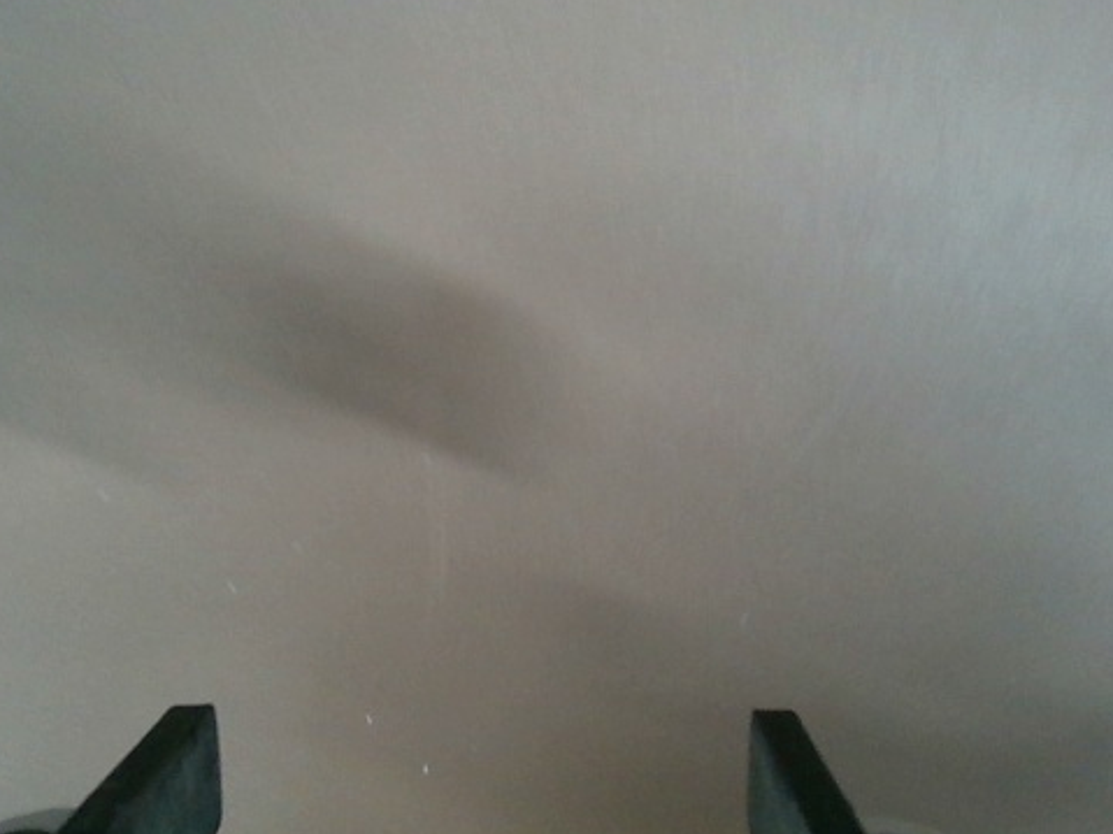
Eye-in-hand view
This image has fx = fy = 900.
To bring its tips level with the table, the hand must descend 3.5 inches.
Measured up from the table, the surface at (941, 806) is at 0.0 inches.
